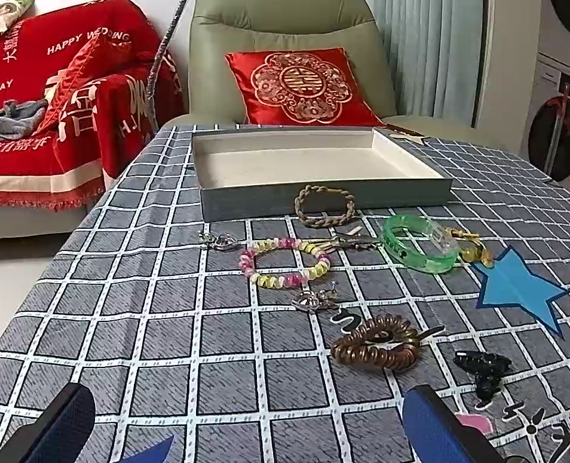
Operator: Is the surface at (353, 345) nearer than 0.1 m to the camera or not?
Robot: no
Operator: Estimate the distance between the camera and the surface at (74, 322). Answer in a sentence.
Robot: From the lens, the surface at (74, 322) is about 0.229 m away.
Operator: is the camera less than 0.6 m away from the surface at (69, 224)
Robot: no
